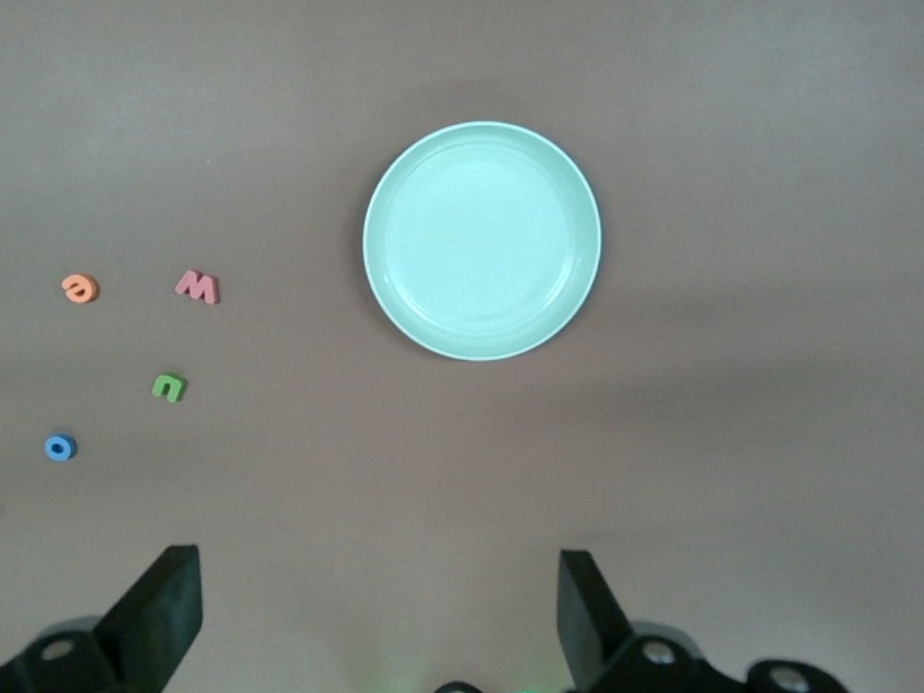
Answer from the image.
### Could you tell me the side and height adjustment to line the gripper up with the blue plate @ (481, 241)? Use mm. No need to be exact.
63 mm to the right, then 104 mm up

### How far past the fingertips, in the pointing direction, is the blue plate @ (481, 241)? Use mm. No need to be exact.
About 378 mm

